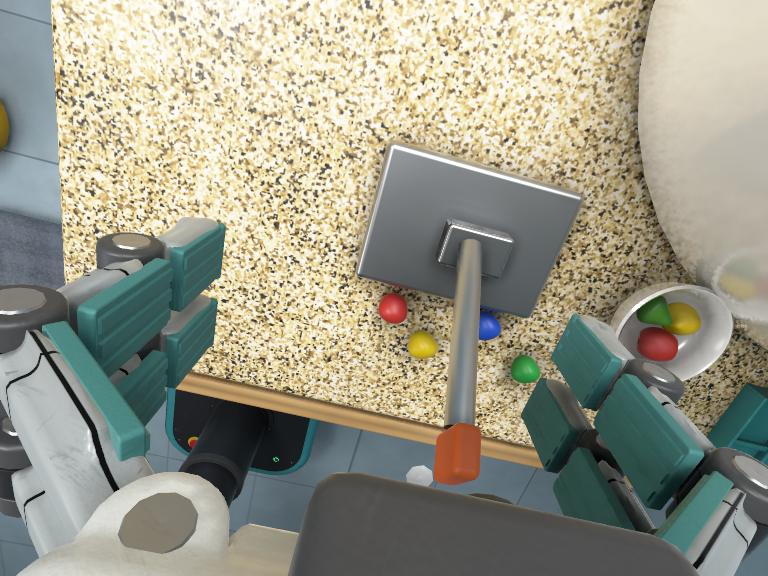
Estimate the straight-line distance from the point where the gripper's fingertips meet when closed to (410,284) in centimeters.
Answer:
16.0

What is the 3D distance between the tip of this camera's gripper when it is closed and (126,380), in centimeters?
8.0

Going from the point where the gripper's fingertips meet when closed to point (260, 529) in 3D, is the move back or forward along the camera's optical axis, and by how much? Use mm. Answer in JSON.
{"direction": "back", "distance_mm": 97}

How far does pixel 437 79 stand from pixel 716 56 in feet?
0.482

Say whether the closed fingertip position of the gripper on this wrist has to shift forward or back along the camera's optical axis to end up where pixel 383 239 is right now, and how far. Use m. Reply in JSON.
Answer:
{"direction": "forward", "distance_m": 0.145}

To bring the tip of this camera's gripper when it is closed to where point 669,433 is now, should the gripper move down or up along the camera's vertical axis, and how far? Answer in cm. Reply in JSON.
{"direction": "down", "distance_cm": 1.9}

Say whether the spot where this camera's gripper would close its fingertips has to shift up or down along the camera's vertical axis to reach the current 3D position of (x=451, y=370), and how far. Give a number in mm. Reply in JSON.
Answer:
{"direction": "down", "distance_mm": 30}

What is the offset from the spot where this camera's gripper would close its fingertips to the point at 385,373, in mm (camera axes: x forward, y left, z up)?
(217, 0, -61)

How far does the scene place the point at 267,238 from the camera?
0.318 metres

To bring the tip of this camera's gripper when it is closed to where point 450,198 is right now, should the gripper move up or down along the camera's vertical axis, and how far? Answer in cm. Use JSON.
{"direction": "up", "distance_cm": 7.5}

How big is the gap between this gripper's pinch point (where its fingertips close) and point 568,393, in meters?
0.069

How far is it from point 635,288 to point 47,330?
0.365m

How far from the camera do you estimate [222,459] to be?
1.026 m

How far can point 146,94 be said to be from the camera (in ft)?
0.916

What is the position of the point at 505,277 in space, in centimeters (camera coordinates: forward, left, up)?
(30.4, -8.9, 0.8)

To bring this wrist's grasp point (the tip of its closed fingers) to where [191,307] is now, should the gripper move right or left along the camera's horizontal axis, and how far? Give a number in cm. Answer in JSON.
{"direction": "left", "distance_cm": 6.4}

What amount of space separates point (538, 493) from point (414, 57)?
1.803 metres

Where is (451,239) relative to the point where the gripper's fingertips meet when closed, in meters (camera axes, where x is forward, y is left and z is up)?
(0.126, -0.043, 0.047)

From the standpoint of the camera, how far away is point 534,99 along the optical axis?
0.277 meters

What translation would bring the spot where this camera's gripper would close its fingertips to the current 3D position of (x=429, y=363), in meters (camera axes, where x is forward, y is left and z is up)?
(0.212, -0.038, -0.051)
